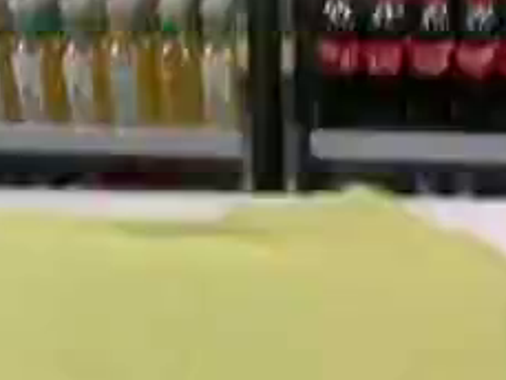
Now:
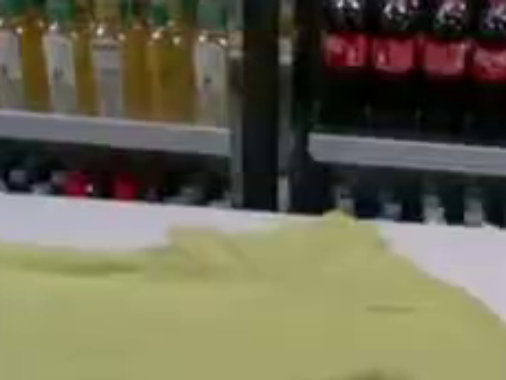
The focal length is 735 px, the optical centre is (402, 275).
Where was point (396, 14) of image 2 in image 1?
[384, 20]
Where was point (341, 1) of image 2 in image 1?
[334, 10]
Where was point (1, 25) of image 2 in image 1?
[23, 48]
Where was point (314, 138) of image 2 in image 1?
[316, 136]
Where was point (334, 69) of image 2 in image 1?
[331, 73]
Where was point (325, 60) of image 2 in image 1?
[322, 65]
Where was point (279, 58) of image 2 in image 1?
[281, 65]
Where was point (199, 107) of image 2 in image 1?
[208, 113]
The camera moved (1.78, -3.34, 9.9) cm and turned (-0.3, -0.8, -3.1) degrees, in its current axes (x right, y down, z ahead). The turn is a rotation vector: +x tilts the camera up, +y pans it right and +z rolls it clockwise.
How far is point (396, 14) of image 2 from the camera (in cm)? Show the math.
In image 1: (384, 20)
Lens distortion: small
Without the rotation = (384, 20) rotated by (0.3, 0.8, 3.1) degrees = (408, 15)
Disparity in x = 408 - 396 = 12 px
Pixels from centre = 408 - 402 = 6 px
Depth = (focal length * move right - pixels from centre * move ahead) / disparity = (735 * 1.78 - 6 * 9.9) / 12 = (1308.3 - 59.4) / 12 = 1248.9 / 12 = 104.1 cm
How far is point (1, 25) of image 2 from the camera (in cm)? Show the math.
In image 1: (23, 48)
Lens distortion: small
Without the rotation = (23, 48) rotated by (0.3, 0.8, 3.1) degrees = (48, 26)
Disparity in x = 48 - 1 = 47 px
Pixels from centre = 48 - 402 = -354 px
Depth = (focal length * move right - pixels from centre * move ahead) / disparity = (735 * 1.78 - (-354) * 9.9) / 47 = (1308.3 - (-3504.6)) / 47 = 4812.9 / 47 = 102.4 cm
